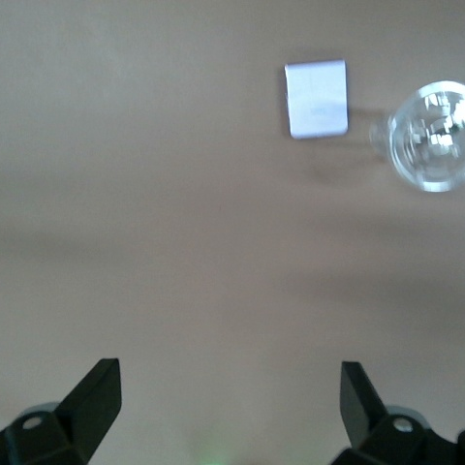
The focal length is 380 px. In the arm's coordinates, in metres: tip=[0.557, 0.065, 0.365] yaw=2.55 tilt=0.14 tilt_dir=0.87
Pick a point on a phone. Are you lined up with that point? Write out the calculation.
Phone: at (316, 99)
Going straight down, the gripper lands at: (252, 210)
Error right in the picture ≈ 0.082 m
Error up in the picture ≈ 0.145 m
Picture right, in the arm's axes = (cos(yaw), sin(yaw)) = (cos(2.55), sin(2.55)) = (-0.830, 0.558)
Picture up, in the arm's axes = (-sin(yaw), cos(yaw)) = (-0.558, -0.830)
Move = error right × picture right + error up × picture up = 0.082 × (-0.830, 0.558) + 0.145 × (-0.558, -0.830) = (-0.149, -0.075) m
Goal = tip + move = (0.557, 0.065) + (-0.149, -0.075) = (0.408, -0.010) m
Distance to move = √((-0.149)² + (-0.075)²) = 0.167 m
Lined up (within 0.02 m)? 0.167 ≥ 0.02, so no
